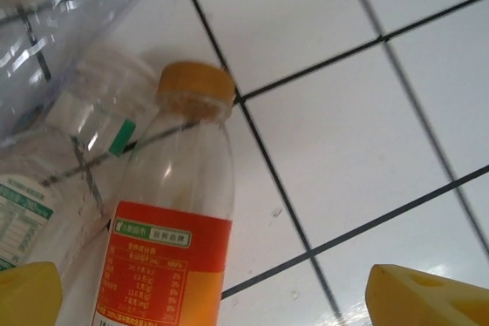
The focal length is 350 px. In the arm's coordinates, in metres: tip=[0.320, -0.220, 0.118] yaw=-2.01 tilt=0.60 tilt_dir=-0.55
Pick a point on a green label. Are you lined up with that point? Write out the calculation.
Green label: pixel (137, 230)
Where the gripper would land if lowered vertically: (203, 252)
Gap right in the picture ~ -0.028 m
Gap up in the picture ~ 0.009 m
Picture right, in the arm's axes = (cos(yaw), sin(yaw)) = (cos(-2.01), sin(-2.01)) = (-0.425, -0.905)
Picture up, in the arm's axes = (-sin(yaw), cos(yaw)) = (0.905, -0.425)
Move = gap right * picture right + gap up * picture up = -0.028 * (-0.425, -0.905) + 0.009 * (0.905, -0.425) = (0.020, 0.022) m
New position = tip + move = (0.320, -0.220) + (0.020, 0.022) = (0.340, -0.198) m
Length of the move = sqrt(0.020**2 + 0.022**2) = 0.030 m
Lined up (within 0.02 m)? 0.030 >= 0.02, so no
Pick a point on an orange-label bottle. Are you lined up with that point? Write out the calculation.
Orange-label bottle: pixel (160, 287)
Where the gripper would land if lowered vertically: (203, 252)
Gap right in the picture ~ -0.017 m
Gap up in the picture ~ -0.013 m
Picture right, in the arm's axes = (cos(yaw), sin(yaw)) = (cos(-2.01), sin(-2.01)) = (-0.425, -0.905)
Picture up, in the arm's axes = (-sin(yaw), cos(yaw)) = (0.905, -0.425)
Move = gap right * picture right + gap up * picture up = -0.017 * (-0.425, -0.905) + (-0.013) * (0.905, -0.425) = (-0.005, 0.021) m
New position = tip + move = (0.320, -0.220) + (-0.005, 0.021) = (0.315, -0.199) m
Length of the move = sqrt((-0.005)**2 + 0.021**2) = 0.022 m
Lined up (within 0.02 m)? 0.022 >= 0.02, so no
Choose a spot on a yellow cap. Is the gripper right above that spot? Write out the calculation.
Yellow cap: pixel (203, 78)
Where the gripper would land if lowered vertically: (203, 252)
Gap right in the picture ~ 0.001 m
Gap up in the picture ~ 0.081 m
Picture right, in the arm's axes = (cos(yaw), sin(yaw)) = (cos(-2.01), sin(-2.01)) = (-0.425, -0.905)
Picture up, in the arm's axes = (-sin(yaw), cos(yaw)) = (0.905, -0.425)
Move = gap right * picture right + gap up * picture up = 0.001 * (-0.425, -0.905) + 0.081 * (0.905, -0.425) = (0.073, -0.035) m
New position = tip + move = (0.320, -0.220) + (0.073, -0.035) = (0.393, -0.255) m
Length of the move = sqrt(0.073**2 + (-0.035)**2) = 0.081 m
Lined up (within 0.02 m)? 0.081 >= 0.02, so no
